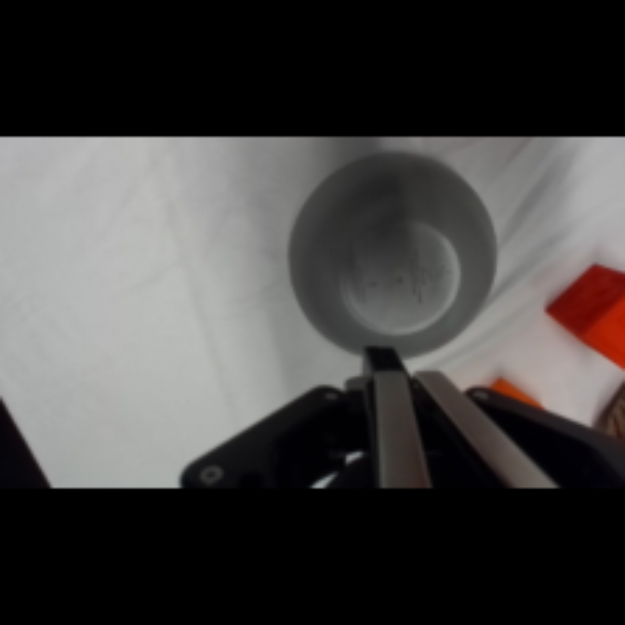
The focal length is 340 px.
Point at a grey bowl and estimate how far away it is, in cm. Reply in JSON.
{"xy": [394, 249], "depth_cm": 23.7}
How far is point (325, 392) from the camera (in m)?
0.112
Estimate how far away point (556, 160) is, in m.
0.268
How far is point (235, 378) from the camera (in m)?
0.349
